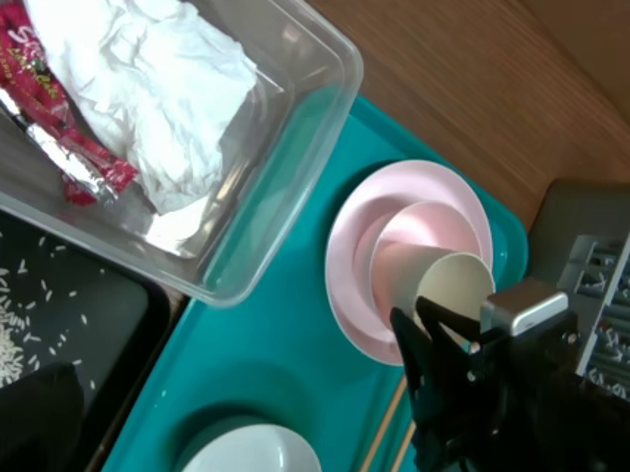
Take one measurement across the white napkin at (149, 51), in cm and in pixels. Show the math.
Physical span ~ 10.1 cm
Endpoints: (81, 109), (196, 13)
Span in the image = sqrt((196 - 81)**2 + (109 - 13)**2) = 150 px
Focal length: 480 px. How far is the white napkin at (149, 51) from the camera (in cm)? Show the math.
Depth = focal length * physical span / span in the image = 480 * 10.1 / 150 = 32.3 cm
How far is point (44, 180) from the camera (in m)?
0.321
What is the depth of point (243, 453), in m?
0.386
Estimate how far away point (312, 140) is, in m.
0.314
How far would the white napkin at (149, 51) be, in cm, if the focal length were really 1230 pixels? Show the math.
Depth = focal length * physical span / span in the image = 1230 * 10.1 / 150 = 82.8 cm
